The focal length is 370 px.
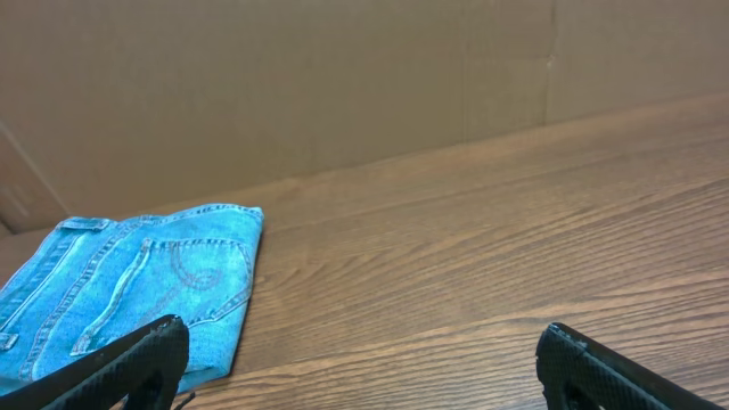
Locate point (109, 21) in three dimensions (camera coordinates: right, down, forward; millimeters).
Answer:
(-329, -238, 471)

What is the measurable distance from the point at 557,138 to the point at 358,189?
0.325 meters

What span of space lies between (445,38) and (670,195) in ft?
1.142

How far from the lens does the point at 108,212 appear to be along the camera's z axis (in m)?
0.607

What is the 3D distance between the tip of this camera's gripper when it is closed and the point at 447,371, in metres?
0.203

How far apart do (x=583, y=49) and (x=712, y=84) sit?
265 millimetres

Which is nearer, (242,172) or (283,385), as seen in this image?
(283,385)

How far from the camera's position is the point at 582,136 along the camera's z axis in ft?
1.873

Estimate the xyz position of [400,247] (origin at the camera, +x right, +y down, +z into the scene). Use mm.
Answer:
(38, 46, 405)

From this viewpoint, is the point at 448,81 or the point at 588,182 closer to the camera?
the point at 588,182

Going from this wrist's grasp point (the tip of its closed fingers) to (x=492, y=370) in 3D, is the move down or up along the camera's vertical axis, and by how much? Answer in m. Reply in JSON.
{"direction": "down", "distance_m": 0.084}

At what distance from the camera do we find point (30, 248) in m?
0.557

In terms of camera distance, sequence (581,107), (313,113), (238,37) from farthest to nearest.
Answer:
(581,107) > (313,113) > (238,37)

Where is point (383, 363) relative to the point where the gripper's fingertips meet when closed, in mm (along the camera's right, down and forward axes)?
(15, 88, 188)

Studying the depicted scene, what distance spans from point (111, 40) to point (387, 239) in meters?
0.446

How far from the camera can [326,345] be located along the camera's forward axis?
12.10 inches

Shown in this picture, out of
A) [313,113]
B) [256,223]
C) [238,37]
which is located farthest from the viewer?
[313,113]

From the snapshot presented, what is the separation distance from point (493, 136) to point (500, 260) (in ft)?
1.068

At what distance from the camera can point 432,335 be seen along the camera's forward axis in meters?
0.298

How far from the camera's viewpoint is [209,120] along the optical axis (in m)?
0.551

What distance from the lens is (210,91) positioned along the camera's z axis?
53.2 centimetres

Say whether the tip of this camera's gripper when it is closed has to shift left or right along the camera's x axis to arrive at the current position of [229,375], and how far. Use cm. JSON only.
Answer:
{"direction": "left", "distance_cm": 10.9}

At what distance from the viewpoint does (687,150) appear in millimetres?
480

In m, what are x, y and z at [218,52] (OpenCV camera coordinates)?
(-0.203, -0.211, 0.507)

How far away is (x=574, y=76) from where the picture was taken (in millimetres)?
597

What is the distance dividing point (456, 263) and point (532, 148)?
0.292 metres

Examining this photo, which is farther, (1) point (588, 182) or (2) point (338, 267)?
(1) point (588, 182)
